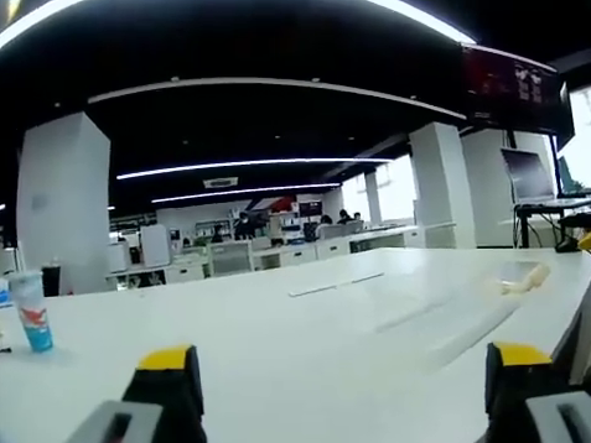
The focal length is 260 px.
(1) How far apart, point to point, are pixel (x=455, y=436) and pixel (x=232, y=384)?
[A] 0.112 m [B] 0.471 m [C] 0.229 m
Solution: C
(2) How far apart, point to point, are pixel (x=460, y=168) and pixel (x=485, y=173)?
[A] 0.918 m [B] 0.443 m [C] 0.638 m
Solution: C
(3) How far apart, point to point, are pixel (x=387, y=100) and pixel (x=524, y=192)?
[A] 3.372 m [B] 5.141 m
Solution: A
